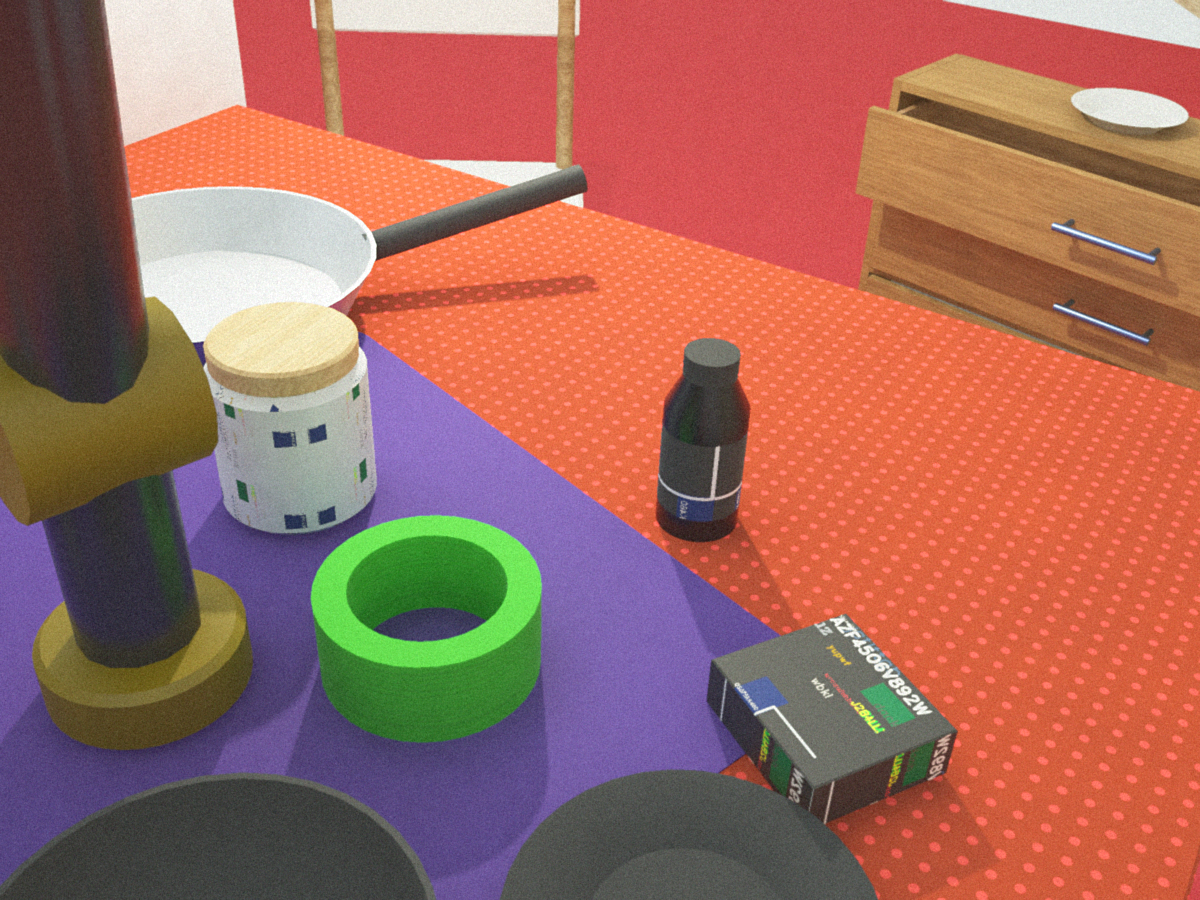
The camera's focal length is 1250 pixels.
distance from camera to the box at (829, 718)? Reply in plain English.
By my estimate, the box at (829, 718) is 0.56 m from the camera.
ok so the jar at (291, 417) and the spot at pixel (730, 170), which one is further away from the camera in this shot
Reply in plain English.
Of the pair the jar at (291, 417) and the spot at pixel (730, 170), the one farther out is the spot at pixel (730, 170).
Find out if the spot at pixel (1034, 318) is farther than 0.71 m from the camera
Yes
